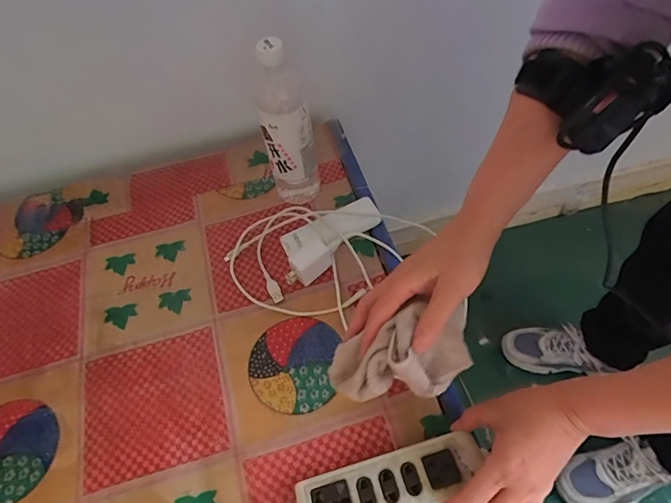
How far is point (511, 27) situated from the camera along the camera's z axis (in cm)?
85.5

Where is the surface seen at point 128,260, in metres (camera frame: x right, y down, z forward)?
(-0.278, 0.012, 0.601)

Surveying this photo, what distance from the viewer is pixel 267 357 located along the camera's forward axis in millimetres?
513

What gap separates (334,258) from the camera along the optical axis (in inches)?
22.59

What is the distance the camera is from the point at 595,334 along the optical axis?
88.3cm

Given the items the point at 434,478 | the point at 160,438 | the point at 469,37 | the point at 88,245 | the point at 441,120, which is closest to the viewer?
the point at 434,478

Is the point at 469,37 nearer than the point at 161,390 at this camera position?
No

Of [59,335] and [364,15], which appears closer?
[59,335]

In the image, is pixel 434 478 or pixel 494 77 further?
pixel 494 77

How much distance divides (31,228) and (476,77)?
82.1 centimetres

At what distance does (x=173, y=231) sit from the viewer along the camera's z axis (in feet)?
2.065

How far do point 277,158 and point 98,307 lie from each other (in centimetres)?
29.5

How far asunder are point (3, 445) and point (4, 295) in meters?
0.200

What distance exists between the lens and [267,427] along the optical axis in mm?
467

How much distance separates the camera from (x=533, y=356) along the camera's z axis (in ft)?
3.120

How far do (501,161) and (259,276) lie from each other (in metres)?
0.332

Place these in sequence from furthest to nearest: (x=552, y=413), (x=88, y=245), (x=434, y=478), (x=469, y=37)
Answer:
(x=469, y=37) → (x=88, y=245) → (x=434, y=478) → (x=552, y=413)

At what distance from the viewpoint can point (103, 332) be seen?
21.54 inches

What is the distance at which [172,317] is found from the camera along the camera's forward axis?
552 millimetres

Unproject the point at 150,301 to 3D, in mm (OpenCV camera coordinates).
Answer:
(-236, 64, 569)

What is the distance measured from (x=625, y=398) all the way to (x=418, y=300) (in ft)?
0.558

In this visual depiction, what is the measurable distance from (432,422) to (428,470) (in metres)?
0.060

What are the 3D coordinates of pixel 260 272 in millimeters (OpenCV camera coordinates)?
(-97, 27, 580)
